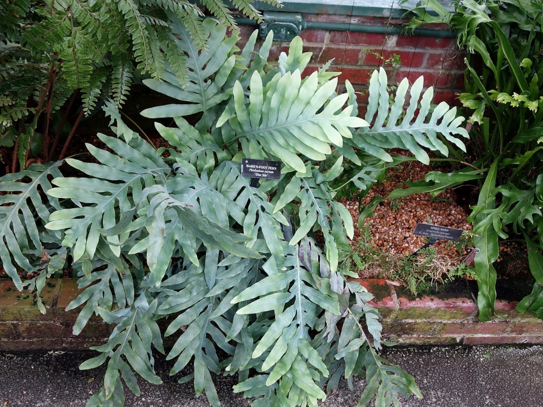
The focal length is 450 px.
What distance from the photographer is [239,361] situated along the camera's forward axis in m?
1.58

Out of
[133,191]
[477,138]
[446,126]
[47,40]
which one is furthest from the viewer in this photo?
[477,138]

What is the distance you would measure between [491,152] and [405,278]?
0.72 meters

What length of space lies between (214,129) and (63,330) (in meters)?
0.98

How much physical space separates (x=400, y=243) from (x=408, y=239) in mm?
46

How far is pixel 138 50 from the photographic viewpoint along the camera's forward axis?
4.26 feet

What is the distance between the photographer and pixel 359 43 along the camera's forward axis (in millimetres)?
2227

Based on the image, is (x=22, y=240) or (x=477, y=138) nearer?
(x=22, y=240)

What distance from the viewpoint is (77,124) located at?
1.69 m

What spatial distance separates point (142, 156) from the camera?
155 cm

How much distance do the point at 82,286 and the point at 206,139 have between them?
69 centimetres

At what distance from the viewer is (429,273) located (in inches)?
75.3

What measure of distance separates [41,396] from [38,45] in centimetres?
126

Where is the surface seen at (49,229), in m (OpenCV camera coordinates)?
(-0.74, 0.09, 1.48)

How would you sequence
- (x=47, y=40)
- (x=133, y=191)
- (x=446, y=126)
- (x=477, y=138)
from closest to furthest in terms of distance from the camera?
(x=47, y=40) → (x=133, y=191) → (x=446, y=126) → (x=477, y=138)

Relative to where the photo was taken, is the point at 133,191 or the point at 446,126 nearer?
the point at 133,191

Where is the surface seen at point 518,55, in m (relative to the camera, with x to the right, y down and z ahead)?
(1.10, -0.66, 2.12)

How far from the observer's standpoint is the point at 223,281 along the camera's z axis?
5.05ft

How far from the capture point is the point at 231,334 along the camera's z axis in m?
1.52

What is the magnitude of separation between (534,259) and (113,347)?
65.9 inches

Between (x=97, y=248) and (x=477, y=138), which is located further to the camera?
(x=477, y=138)

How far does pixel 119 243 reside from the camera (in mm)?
1348

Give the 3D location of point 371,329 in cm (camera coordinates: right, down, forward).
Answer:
(35, 45, 163)
